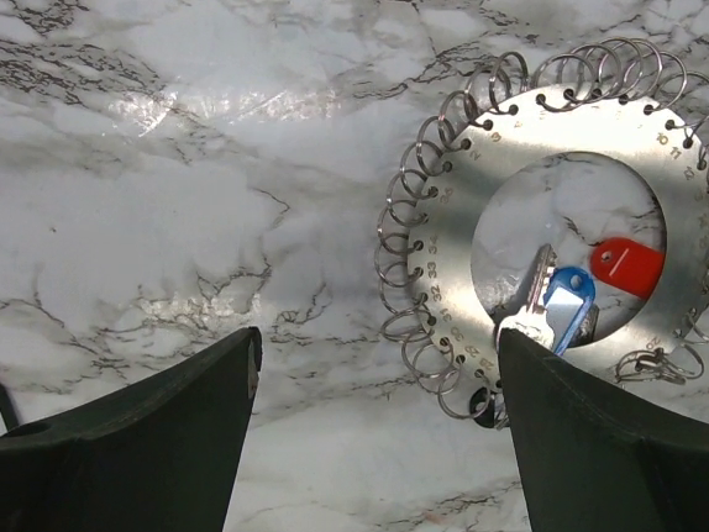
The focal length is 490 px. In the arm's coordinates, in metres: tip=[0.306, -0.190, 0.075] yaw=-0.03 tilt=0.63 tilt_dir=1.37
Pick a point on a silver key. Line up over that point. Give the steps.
Silver key: at (531, 322)
Going straight down, the gripper lands at: (366, 287)
Offset right in the image ≈ 0.074 m
Offset up in the image ≈ -0.018 m
Image right, in the arm's axes = (cos(yaw), sin(yaw)) = (cos(-0.03), sin(-0.03)) = (1.000, -0.030)
Image up, in the arm's axes = (-sin(yaw), cos(yaw)) = (0.030, 1.000)
Move = offset right · image right + offset up · image up = 0.074 · (1.000, -0.030) + (-0.018) · (0.030, 1.000) = (0.073, -0.020) m
Goal = tip + move = (0.306, -0.190) + (0.073, -0.020) = (0.379, -0.210) m
Length of the move = √(0.073² + (-0.020)²) = 0.076 m
Lined up already (within 0.02 m)? 0.076 ≥ 0.02, so no
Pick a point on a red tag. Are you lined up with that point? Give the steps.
Red tag: at (630, 267)
Going straight down, the gripper lands at: (366, 287)
Offset right in the image ≈ 0.117 m
Offset up in the image ≈ 0.007 m
Image right, in the arm's axes = (cos(yaw), sin(yaw)) = (cos(-0.03), sin(-0.03)) = (1.000, -0.030)
Image up, in the arm's axes = (-sin(yaw), cos(yaw)) = (0.030, 1.000)
Move = offset right · image right + offset up · image up = 0.117 · (1.000, -0.030) + 0.007 · (0.030, 1.000) = (0.117, 0.003) m
Goal = tip + move = (0.306, -0.190) + (0.117, 0.003) = (0.423, -0.187) m
Length of the move = √(0.117² + 0.003²) = 0.117 m
Lined up (within 0.02 m)? 0.117 ≥ 0.02, so no
